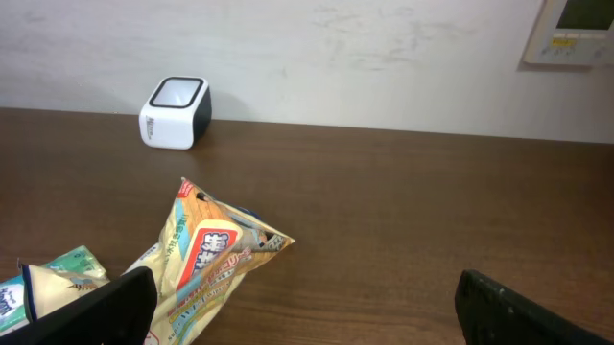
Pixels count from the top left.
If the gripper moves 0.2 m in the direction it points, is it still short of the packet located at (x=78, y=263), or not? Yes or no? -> No
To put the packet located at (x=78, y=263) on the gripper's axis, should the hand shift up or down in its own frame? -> Down
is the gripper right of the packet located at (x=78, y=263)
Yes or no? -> Yes
